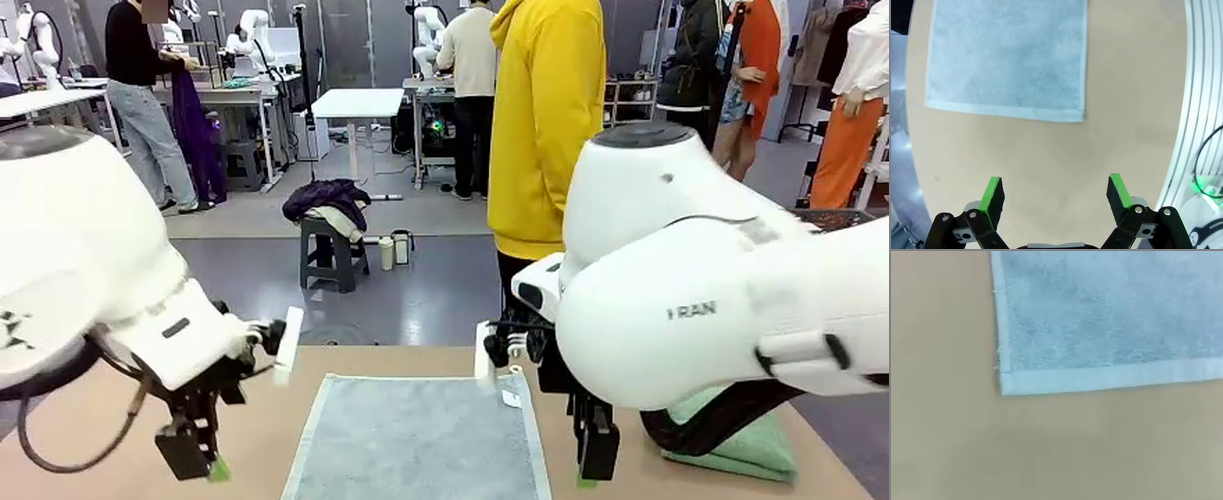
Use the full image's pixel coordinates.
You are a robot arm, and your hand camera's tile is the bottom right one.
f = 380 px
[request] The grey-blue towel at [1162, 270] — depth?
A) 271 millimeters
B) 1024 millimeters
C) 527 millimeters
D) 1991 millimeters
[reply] A
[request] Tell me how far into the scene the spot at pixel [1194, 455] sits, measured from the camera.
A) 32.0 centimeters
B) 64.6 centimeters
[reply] A
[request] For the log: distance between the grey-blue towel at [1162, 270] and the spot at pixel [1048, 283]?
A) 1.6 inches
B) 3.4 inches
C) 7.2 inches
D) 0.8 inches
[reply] B
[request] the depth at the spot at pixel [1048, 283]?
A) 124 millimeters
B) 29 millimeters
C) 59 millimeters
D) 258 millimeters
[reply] D
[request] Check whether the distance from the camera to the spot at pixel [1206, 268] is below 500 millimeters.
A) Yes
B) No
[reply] A
